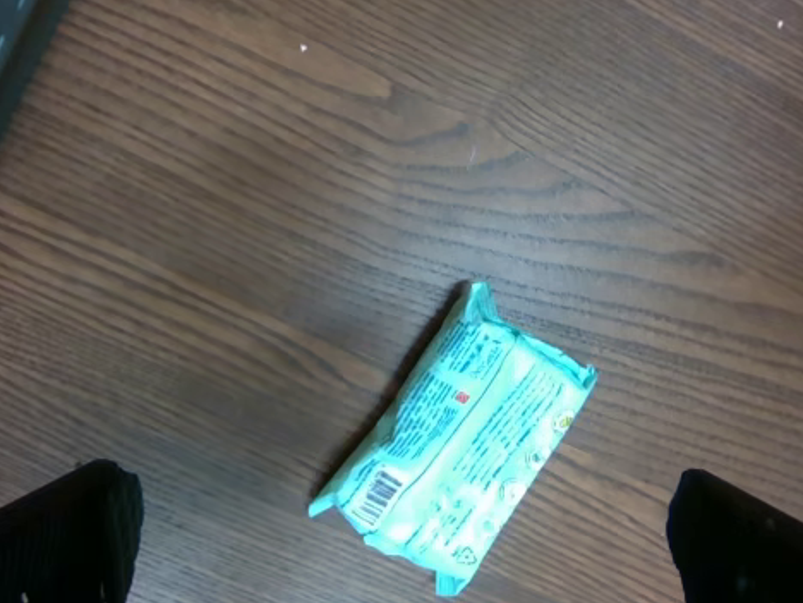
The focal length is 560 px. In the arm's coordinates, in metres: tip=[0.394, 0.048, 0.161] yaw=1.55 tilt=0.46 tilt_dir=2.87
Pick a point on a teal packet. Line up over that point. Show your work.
Teal packet: at (426, 490)
Going straight down, the gripper lands at: (352, 365)
Offset right in the image ≈ 0.032 m
Offset up in the image ≈ -0.052 m
Image right, in the arm's axes = (cos(yaw), sin(yaw)) = (cos(1.55), sin(1.55)) = (0.021, 1.000)
Image up, in the arm's axes = (-sin(yaw), cos(yaw)) = (-1.000, 0.021)
Move = offset right * image right + offset up * image up = 0.032 * (0.021, 1.000) + (-0.052) * (-1.000, 0.021) = (0.053, 0.031) m
Goal = tip + move = (0.394, 0.048) + (0.053, 0.031) = (0.447, 0.079) m
Length of the move = sqrt(0.053^2 + 0.031^2) = 0.061 m
Lined up before moving (within 0.02 m)? 0.061 >= 0.02, so no
